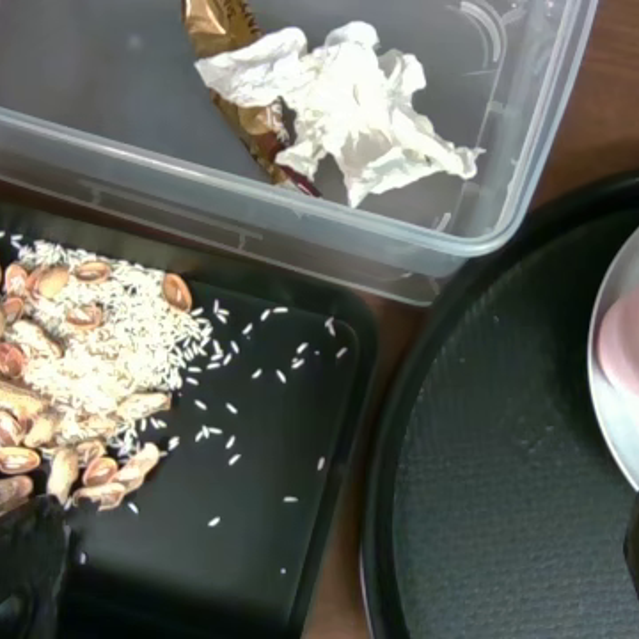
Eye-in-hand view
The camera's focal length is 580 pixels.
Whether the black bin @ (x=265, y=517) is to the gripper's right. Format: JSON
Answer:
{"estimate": false}
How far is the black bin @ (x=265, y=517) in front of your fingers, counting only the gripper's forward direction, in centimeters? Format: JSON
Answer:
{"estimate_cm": 14.1}
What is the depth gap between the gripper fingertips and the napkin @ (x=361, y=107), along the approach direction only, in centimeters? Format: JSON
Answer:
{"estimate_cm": 21.4}
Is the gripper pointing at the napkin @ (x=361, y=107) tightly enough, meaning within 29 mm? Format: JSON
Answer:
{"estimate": false}
